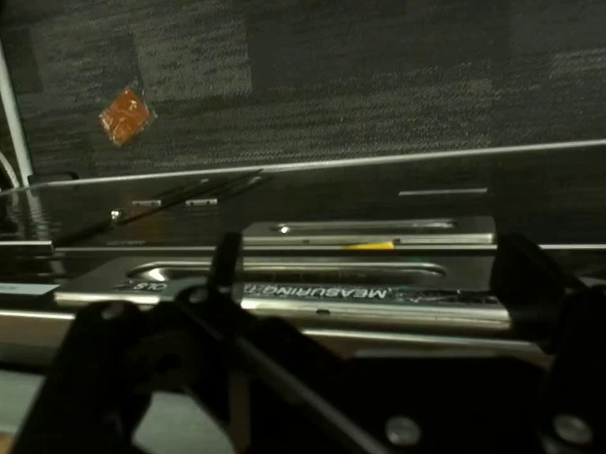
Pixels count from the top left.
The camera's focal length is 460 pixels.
### The point at x=175, y=349 or the point at x=103, y=125, which one's closer?
the point at x=175, y=349

### Tell me the distance from the viewpoint to the point at x=392, y=127.
approximately 1019 millimeters

### Depth to the point at x=319, y=75, please.
approximately 1037 millimeters

### Report the depth value at the point at x=407, y=36.
approximately 964 millimeters

### How far from the camera would you say the point at x=265, y=48 is?
approximately 1058 millimeters

